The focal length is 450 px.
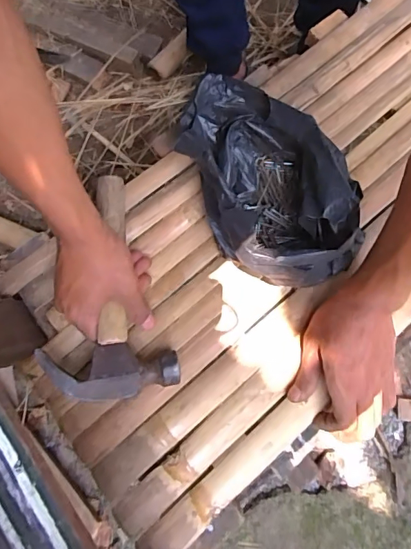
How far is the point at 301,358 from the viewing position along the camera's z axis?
472 millimetres

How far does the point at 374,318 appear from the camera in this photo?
42.7 centimetres

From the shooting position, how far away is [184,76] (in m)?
0.969

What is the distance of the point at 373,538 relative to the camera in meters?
0.905

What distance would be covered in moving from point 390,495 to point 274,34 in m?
0.983

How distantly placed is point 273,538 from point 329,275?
0.660 metres

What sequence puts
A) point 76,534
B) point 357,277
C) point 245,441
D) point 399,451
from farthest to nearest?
1. point 399,451
2. point 245,441
3. point 357,277
4. point 76,534

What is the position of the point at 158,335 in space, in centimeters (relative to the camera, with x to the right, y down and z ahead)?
(-4.6, 5.5, 48.6)

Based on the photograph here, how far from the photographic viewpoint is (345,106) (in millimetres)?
498

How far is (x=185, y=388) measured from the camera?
482mm

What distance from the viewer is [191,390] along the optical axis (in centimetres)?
48.1

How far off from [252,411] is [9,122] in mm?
340

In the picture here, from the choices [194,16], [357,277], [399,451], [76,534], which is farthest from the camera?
[399,451]

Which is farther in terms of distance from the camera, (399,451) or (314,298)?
(399,451)

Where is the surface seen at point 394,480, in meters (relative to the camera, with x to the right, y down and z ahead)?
(0.352, 0.361, 0.914)

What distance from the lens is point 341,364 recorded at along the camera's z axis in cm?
42.5

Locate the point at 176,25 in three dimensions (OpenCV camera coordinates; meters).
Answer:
(-0.073, -0.619, 1.020)

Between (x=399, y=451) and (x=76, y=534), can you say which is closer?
(x=76, y=534)

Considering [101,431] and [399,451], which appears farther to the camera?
[399,451]

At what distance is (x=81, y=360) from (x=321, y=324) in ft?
0.786

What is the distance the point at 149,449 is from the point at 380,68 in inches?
19.21

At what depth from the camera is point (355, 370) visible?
1.387ft

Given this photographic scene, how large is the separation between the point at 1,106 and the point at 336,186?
0.284 metres
